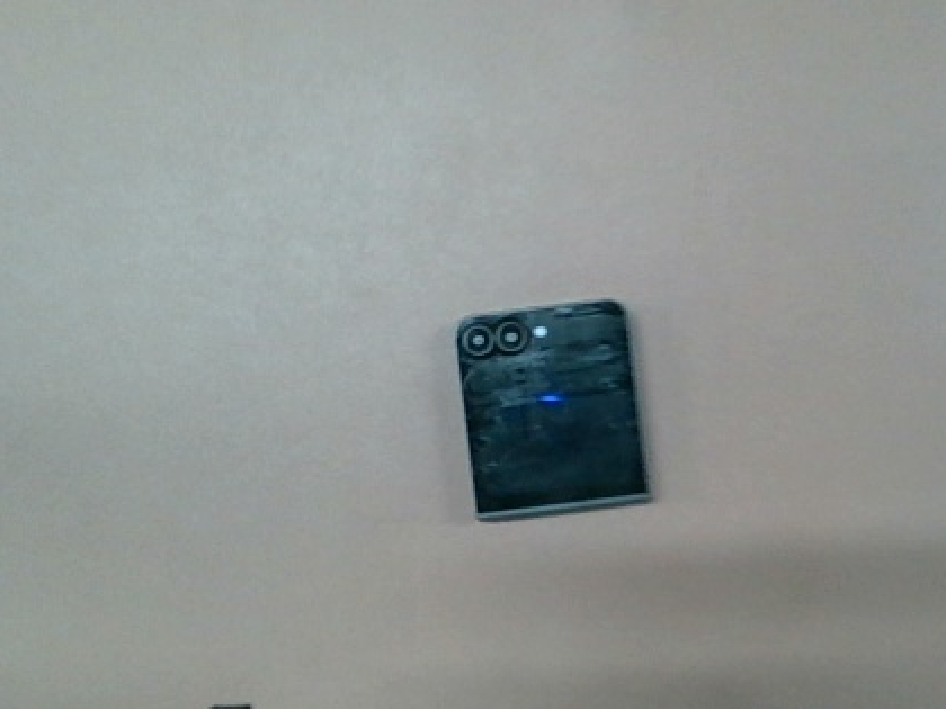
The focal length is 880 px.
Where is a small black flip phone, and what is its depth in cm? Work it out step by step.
Location: (552, 410)
Edge pixels: (539, 310), (564, 511)
Apparent size = sqrt((564 - 539)**2 + (511 - 310)**2) = 203 px
Physical size ~ 8.3 cm
Distance = focal length * physical size / apparent size = 880 * 8.3 / 203 = 36.0 cm
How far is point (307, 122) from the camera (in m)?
0.357
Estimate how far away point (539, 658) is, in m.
0.367
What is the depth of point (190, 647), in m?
0.365
